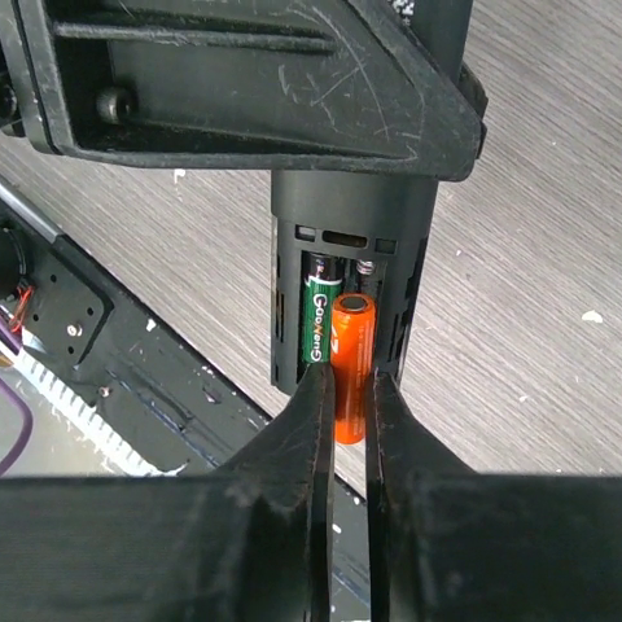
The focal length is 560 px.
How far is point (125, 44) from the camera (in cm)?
10.7
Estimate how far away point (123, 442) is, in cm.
44.2
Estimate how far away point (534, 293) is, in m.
0.320
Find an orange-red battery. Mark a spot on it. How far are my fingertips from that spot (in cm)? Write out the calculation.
Where the fingertips would meet: at (353, 376), depth ~ 14.9 cm
Orange-red battery: at (355, 307), depth ~ 13.8 cm
Forward = object depth - fingertip depth = 13.8 - 14.9 = -1.1 cm
Right of the fingertips ~ 0.1 cm
Down from the fingertips ~ -1.8 cm
Total distance = sqrt(forward**2 + right**2 + down**2) = sqrt((-1.1)**2 + 0.1**2 + (-1.8)**2) = 2.1 cm
